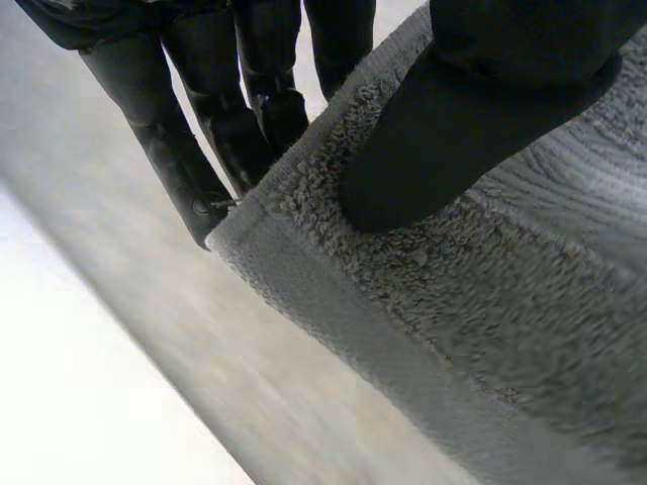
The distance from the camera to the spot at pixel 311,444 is 542 millimetres.
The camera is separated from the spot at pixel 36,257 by 651 millimetres.
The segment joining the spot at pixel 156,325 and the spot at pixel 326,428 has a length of 305 millimetres.
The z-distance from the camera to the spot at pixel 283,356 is 571 millimetres.
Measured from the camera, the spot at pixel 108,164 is 681 millimetres away.
